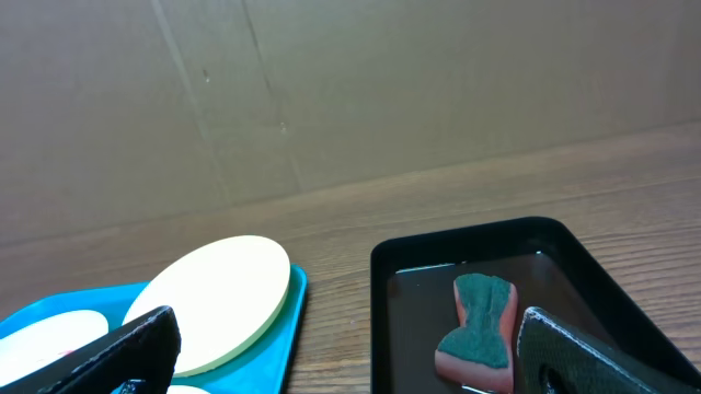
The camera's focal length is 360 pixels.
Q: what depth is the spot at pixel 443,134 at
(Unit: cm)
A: 59.4 centimeters
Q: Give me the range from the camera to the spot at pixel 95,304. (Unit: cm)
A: 46.4 centimeters
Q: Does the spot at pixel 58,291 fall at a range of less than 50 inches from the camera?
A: Yes
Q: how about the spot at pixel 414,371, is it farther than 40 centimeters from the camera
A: No
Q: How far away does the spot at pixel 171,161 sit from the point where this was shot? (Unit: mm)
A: 652 millimeters
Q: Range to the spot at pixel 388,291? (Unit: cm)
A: 36.3 centimeters
